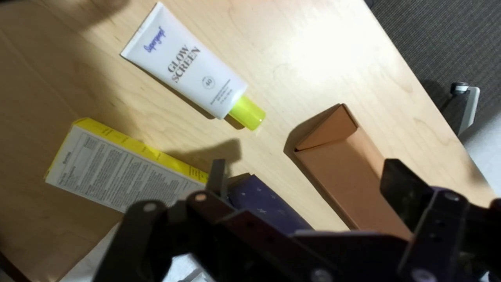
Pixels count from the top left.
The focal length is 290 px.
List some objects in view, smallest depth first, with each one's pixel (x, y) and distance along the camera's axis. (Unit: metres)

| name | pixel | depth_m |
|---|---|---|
| yellow white box | [96, 162] | 0.219 |
| white sunscreen tube | [162, 46] | 0.234 |
| brown cardboard box | [338, 155] | 0.249 |

